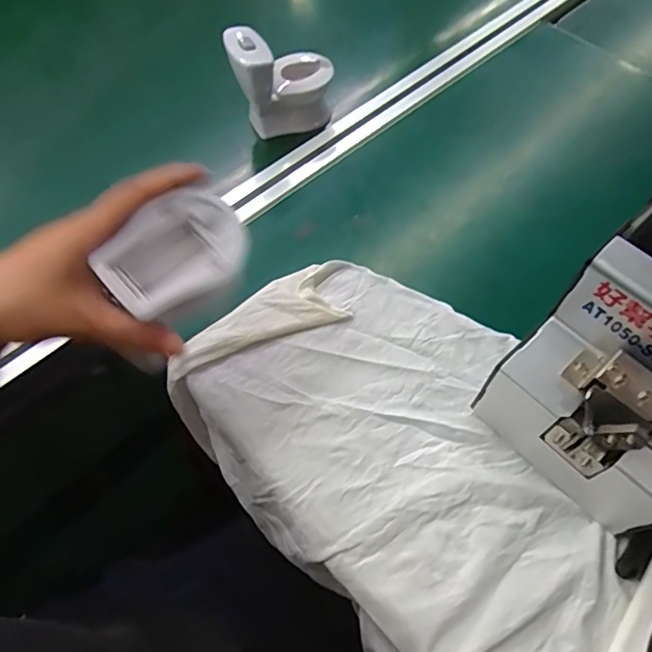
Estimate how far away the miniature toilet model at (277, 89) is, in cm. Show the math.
Opposite edges: (259, 35), (260, 138)
Physical size ~ 10.4 cm
Size in pixels = sqrt((260 - 259)**2 + (138 - 35)**2) = 103 px
Focal length ~ 520 px
Depth = focal length * physical size / size in pixels = 520 * 10.4 / 103 = 52.5 cm
